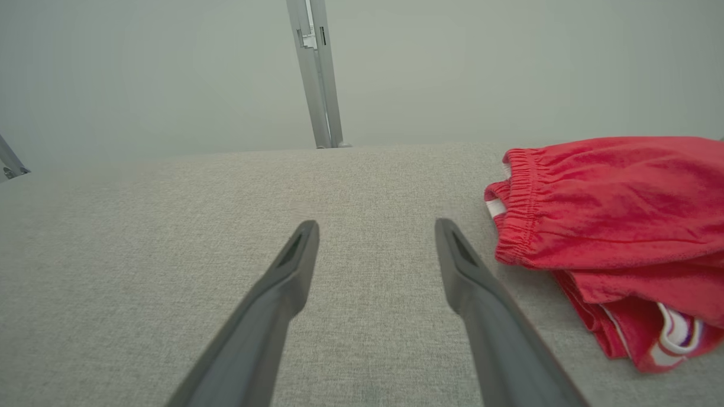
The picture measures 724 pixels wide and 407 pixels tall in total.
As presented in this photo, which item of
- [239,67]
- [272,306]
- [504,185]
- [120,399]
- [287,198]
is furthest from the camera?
[239,67]

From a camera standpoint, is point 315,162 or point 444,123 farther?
point 444,123

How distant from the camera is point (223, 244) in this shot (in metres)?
0.266

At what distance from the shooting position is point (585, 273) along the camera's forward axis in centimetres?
16.5

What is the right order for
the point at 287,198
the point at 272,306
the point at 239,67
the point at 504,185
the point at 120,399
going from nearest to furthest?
the point at 272,306
the point at 120,399
the point at 504,185
the point at 287,198
the point at 239,67

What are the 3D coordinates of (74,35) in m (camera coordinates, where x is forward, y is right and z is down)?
(0.608, -0.634, -0.371)

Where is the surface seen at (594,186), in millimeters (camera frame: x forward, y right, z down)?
(171, 141, -11)

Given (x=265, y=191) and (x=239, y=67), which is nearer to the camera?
(x=265, y=191)

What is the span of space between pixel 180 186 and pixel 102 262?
127 mm

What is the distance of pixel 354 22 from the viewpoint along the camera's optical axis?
1.861ft

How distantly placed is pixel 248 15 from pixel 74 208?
0.459m

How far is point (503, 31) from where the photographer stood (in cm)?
53.7

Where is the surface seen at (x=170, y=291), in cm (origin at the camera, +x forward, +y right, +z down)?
(22.9, -15.3, 7.1)

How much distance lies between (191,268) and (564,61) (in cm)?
69.9

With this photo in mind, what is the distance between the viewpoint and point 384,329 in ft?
0.621

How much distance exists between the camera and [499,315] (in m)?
0.070

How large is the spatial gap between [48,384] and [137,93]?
2.332 ft

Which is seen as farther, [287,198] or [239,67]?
[239,67]

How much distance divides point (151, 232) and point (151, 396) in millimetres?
174

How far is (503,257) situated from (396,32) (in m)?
0.532

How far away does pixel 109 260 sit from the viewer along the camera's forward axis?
0.858ft

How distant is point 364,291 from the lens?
21.2cm

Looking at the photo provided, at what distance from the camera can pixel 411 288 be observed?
0.692ft
